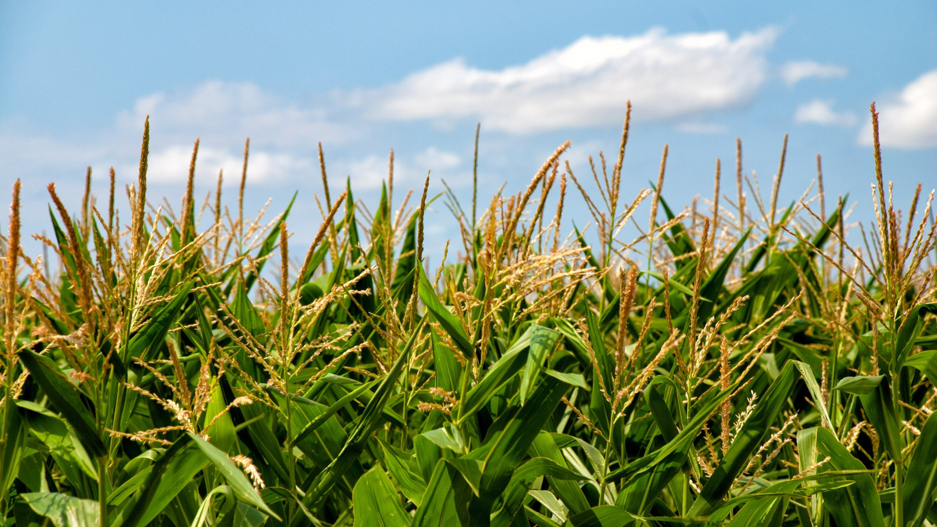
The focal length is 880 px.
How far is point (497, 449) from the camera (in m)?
1.664
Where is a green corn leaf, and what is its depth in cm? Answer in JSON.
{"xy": [360, 430], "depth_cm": 176.3}
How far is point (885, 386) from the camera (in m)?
1.922
